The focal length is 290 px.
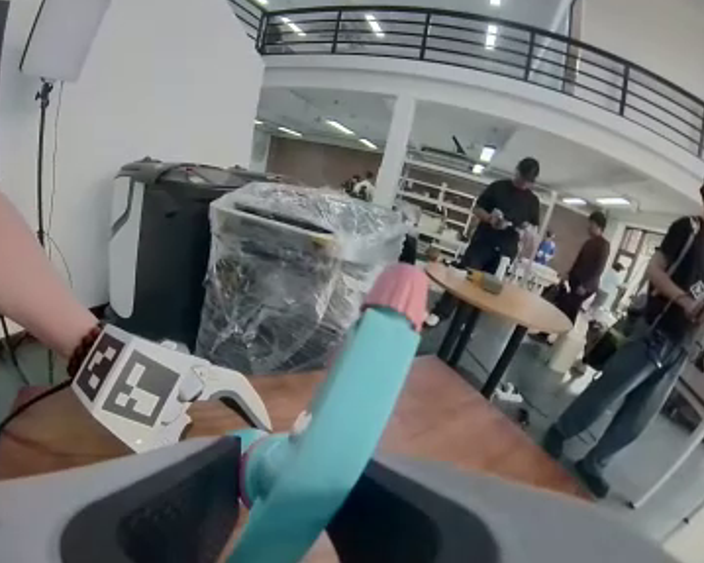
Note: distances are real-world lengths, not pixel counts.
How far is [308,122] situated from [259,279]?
4.922m

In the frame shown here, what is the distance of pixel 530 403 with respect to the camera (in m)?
2.258

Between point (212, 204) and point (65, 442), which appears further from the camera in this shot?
point (212, 204)

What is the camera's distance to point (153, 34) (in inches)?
42.71

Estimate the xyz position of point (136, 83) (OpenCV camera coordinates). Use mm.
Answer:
(-1050, -1054, 1099)

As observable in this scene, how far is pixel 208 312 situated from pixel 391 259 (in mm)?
593

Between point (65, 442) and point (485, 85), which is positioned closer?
point (65, 442)

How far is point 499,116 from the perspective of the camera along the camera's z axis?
125.73 inches

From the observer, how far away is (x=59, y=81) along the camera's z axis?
69.4 centimetres

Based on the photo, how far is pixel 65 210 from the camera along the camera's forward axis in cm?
94.1

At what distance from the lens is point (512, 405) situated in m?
2.134

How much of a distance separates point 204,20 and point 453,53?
3147mm

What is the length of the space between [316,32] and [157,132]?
354.1cm

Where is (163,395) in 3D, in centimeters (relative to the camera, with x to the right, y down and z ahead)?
(-14.6, 9.2, 19.4)

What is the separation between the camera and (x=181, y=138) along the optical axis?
1.558 metres

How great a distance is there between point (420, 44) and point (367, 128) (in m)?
1.594

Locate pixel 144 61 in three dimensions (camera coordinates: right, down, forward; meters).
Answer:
(-1.016, -1.184, 1.094)

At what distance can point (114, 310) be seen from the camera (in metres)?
1.283

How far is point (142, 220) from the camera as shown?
3.537ft

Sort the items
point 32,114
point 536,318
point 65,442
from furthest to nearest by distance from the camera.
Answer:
point 536,318 → point 32,114 → point 65,442

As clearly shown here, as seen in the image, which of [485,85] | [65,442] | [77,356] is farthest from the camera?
[485,85]

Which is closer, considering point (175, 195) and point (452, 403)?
point (452, 403)

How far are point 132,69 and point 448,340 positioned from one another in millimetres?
2464
